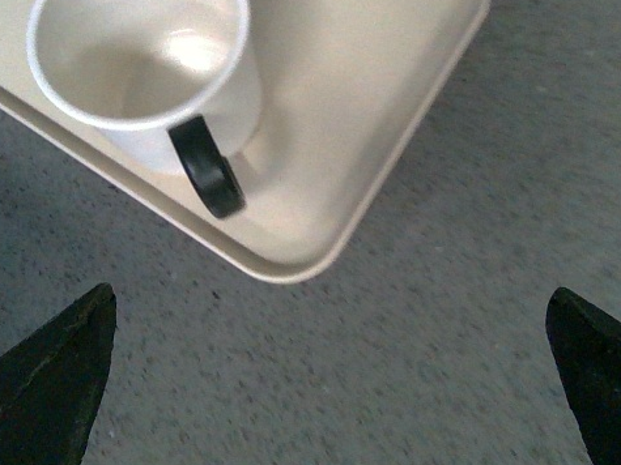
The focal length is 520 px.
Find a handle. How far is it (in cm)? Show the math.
Location: (208, 171)
Edges: (188, 178), (225, 159)
Apparent span = √((225 - 188)² + (178 - 159)²) = 42 px
True span ≈ 1.6 cm
Distance = focal length · true span / apparent span = 520 · 1.6 / 42 = 19.8 cm
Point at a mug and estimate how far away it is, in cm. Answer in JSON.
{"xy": [139, 47], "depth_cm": 29.5}
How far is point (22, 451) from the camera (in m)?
0.070
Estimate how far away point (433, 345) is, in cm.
25.1
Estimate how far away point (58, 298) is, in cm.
27.1
